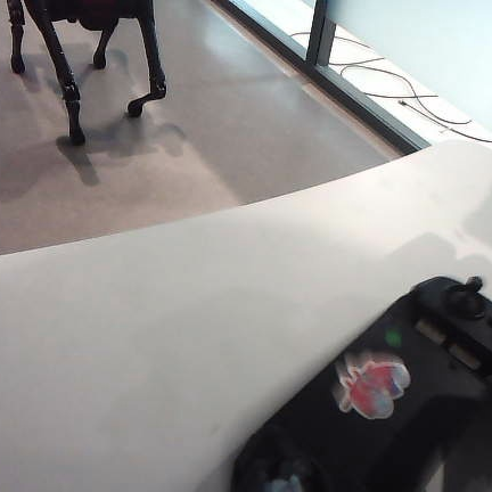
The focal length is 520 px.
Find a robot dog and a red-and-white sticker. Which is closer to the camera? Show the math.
Robot dog: pixel (98, 21), depth ≈ 140.1 cm
Red-and-white sticker: pixel (370, 383), depth ≈ 31.3 cm
Comparison: 31.3 < 140.1
Closer to the camera: red-and-white sticker
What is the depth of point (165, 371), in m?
0.307
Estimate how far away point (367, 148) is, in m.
1.933
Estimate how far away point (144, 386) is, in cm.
29.7
